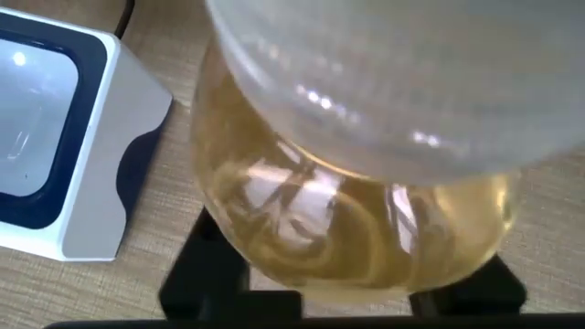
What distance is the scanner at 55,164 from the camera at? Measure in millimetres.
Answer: 129 millimetres.
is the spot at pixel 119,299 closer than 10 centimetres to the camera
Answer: No.
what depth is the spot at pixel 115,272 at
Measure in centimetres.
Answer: 18.1 centimetres.
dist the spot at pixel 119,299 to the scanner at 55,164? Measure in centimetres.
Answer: 9.4 centimetres.
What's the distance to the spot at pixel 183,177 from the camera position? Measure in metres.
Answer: 0.194 metres.
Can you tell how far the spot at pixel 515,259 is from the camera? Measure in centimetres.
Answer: 18.8 centimetres.
